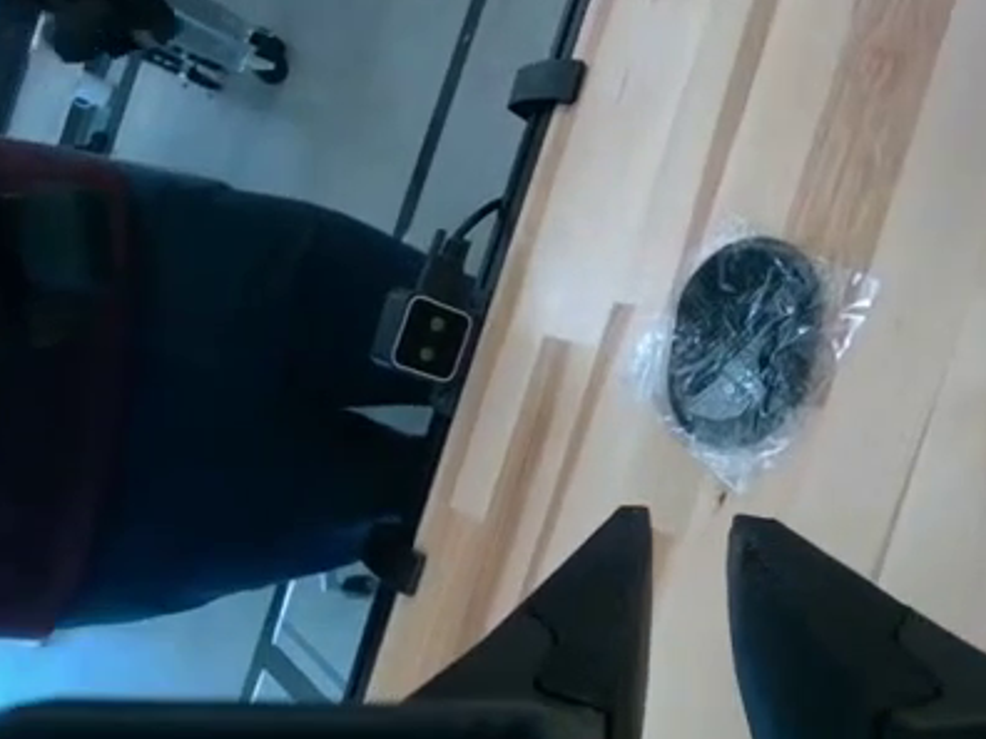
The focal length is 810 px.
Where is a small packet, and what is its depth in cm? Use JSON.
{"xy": [743, 349], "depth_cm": 35.6}
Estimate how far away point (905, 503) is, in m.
0.305
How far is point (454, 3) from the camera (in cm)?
214.7
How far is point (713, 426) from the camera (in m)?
0.363
